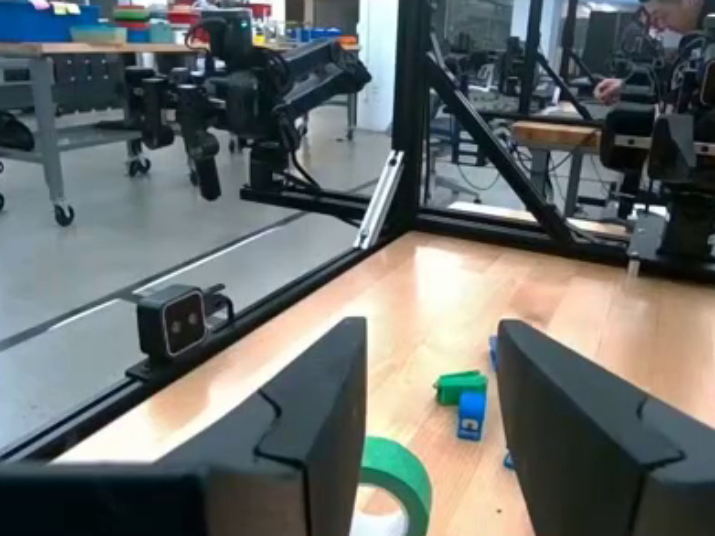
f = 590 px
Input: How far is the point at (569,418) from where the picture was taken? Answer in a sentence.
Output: The range from the camera to the point at (569,418) is 3.0 inches.
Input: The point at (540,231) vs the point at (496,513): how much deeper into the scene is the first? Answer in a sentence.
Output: The additional distance from the camera to the point at (540,231), beyond the point at (496,513), is 17.2 inches.
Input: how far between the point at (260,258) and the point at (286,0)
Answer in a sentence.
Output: Measured in 3D, the distance from the point at (260,258) to the point at (286,0) is 118.7 inches.
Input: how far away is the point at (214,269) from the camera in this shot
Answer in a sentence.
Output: In camera coordinates, the point at (214,269) has a depth of 106.9 inches.
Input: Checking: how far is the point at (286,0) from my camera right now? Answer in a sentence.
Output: In camera coordinates, the point at (286,0) has a depth of 193.4 inches.
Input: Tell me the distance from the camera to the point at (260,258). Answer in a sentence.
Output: Along the camera's viewing axis, the point at (260,258) is 112.3 inches out.
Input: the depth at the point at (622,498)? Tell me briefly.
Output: The point at (622,498) is at a depth of 2.5 inches.
